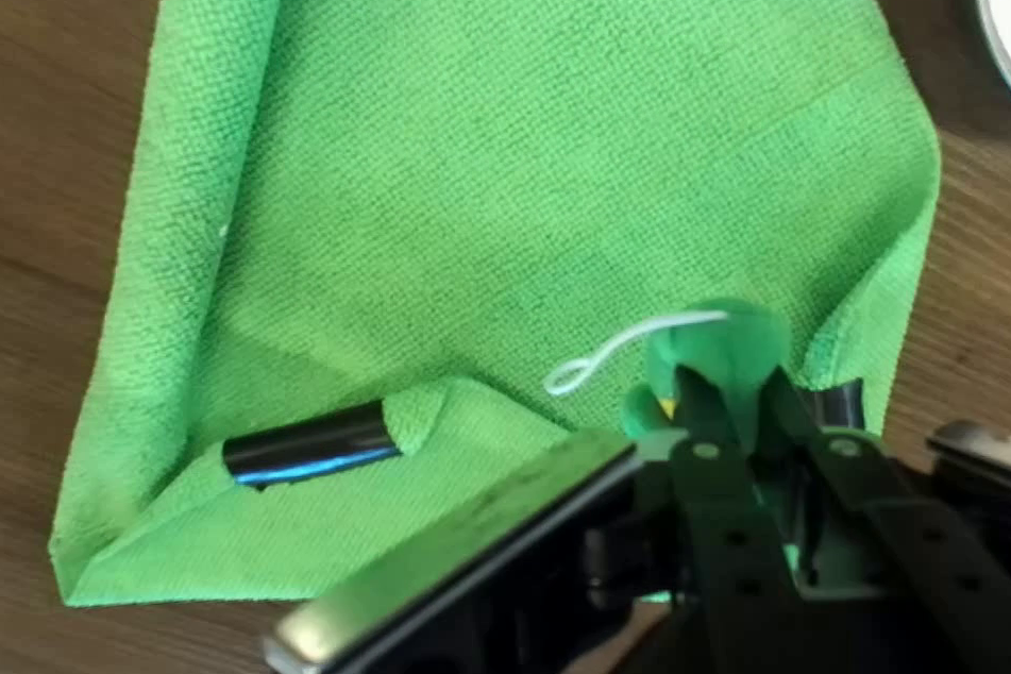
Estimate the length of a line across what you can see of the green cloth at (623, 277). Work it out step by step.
True size ≈ 21.5 cm
Edges: (115, 277), (916, 277)
Size in the image = 916 − 115 = 801 px
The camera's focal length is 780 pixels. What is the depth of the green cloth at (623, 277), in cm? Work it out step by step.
Depth = focal length × true size / size in the image = 780 × 21.5 / 801 = 20.9 cm
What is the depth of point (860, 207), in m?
0.214
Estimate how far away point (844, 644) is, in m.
0.083
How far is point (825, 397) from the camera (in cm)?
21.5
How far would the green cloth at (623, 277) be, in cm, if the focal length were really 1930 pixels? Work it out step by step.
Depth = focal length × true size / size in the image = 1930 × 21.5 / 801 = 51.8 cm
